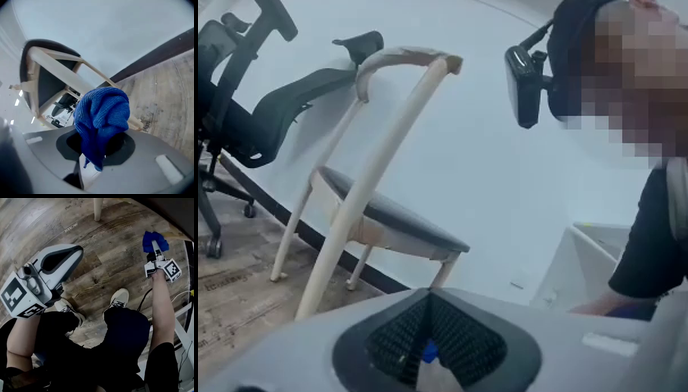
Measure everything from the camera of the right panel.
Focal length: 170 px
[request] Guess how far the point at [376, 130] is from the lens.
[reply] 81.9cm.
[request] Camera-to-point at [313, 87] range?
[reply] 49.8cm.
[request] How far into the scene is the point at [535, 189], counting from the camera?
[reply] 85.0cm.
